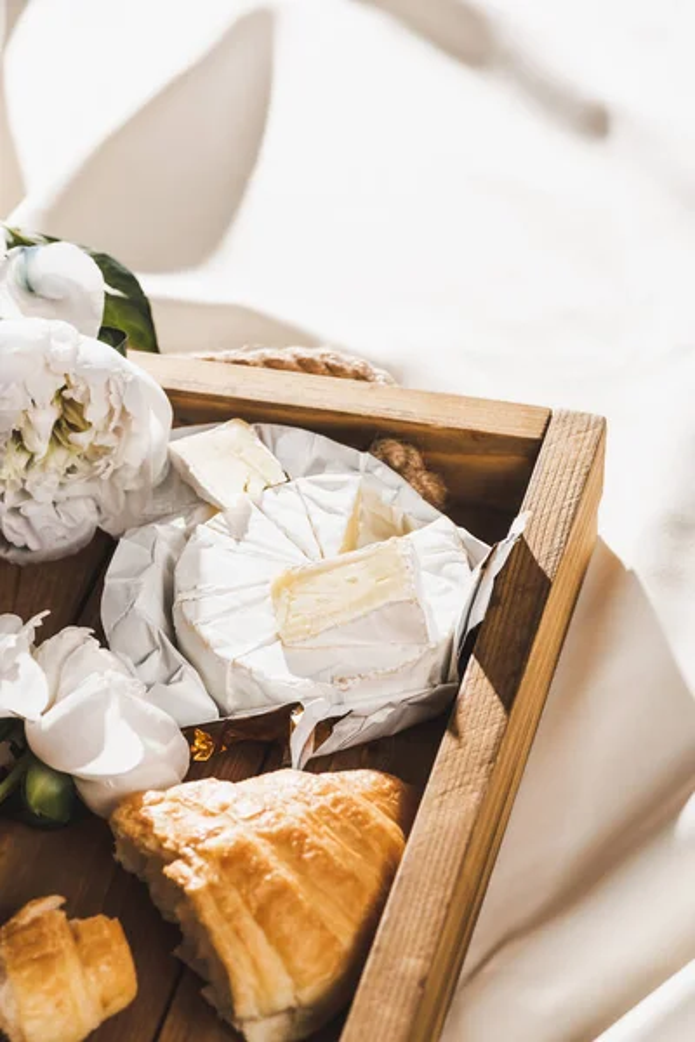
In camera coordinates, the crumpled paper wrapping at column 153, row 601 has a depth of 76.2 centimeters.
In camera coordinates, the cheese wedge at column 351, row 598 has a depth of 73.3 centimeters.
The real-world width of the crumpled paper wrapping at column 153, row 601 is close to 14.6 centimeters.
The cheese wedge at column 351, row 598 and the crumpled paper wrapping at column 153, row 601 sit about 8.0 centimeters from each other.
